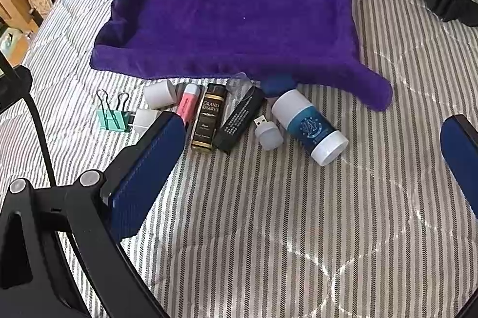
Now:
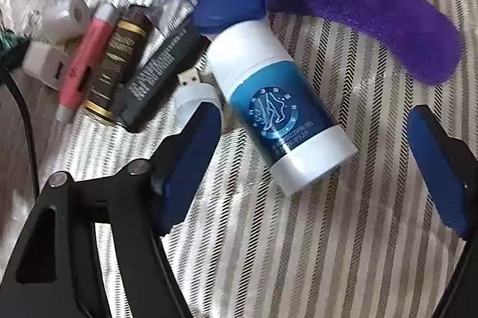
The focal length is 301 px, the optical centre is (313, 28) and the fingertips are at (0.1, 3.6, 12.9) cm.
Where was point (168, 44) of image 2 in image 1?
[243, 104]
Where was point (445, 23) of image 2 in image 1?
[385, 82]
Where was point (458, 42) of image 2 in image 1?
[392, 90]
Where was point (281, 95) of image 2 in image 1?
[313, 119]
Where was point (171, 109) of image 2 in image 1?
[250, 139]
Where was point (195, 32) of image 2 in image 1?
[259, 97]
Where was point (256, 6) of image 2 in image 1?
[293, 83]
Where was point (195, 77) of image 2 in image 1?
[263, 119]
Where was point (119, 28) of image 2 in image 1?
[206, 98]
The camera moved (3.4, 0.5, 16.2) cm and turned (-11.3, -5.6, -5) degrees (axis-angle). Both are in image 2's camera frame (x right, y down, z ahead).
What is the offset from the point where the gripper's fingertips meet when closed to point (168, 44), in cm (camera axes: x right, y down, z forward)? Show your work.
Match in image 1: (243, 104)
Lens distortion: too large to triangulate
Depth by eye ≈ 15.6 cm
Right of the camera ≈ -8.2 cm
Down from the camera ≈ 0.9 cm
Offset = (right, down, depth) - fingertips = (-8.2, 0.9, 15.6) - (0.1, 3.6, 12.9) = (-8.3, -2.7, 2.7) cm
If I closed now, would that point be between the fingertips? no
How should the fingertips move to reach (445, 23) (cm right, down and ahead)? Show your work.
Match in image 1: (385, 82)
Lens distortion: too large to triangulate
Depth by eye ≈ 13.8 cm
Right of the camera ≈ 6.5 cm
Down from the camera ≈ -0.3 cm
Offset = (right, down, depth) - fingertips = (6.5, -0.3, 13.8) - (0.1, 3.6, 12.9) = (6.4, -3.9, 0.9) cm
If I closed now, would that point be between the fingertips? no
